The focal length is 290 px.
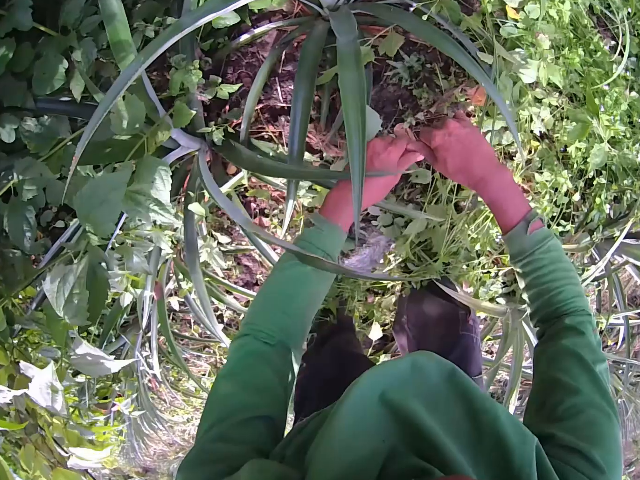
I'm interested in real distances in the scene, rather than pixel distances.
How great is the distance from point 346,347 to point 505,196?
69.0 cm

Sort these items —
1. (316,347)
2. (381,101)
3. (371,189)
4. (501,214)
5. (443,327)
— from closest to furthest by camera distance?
(501,214) → (371,189) → (443,327) → (381,101) → (316,347)

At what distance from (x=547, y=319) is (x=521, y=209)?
5.97 inches

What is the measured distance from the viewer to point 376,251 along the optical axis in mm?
810

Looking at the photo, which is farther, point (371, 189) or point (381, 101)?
point (381, 101)

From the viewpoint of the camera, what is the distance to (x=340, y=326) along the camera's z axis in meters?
0.866

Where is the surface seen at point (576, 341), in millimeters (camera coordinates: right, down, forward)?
(277, 113, 202)

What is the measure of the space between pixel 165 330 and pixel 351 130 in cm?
81.3

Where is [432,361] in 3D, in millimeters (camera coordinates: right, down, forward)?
(105, 116, 239)

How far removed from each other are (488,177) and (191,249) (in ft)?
1.957

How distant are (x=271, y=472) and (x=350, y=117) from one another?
347 mm

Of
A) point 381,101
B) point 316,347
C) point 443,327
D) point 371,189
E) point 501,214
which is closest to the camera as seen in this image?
point 501,214

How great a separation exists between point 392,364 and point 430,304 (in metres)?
0.433

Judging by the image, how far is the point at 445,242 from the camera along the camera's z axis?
2.084ft

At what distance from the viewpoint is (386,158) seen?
1.244ft

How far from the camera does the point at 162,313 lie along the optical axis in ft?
2.569

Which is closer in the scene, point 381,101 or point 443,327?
point 443,327

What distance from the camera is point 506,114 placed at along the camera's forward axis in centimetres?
36.0

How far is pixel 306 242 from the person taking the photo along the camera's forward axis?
1.245 ft

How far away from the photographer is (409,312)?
0.735 m

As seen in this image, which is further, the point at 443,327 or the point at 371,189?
the point at 443,327

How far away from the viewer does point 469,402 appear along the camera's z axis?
18.8 centimetres

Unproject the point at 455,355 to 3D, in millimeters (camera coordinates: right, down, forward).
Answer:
(265, 230, 487)
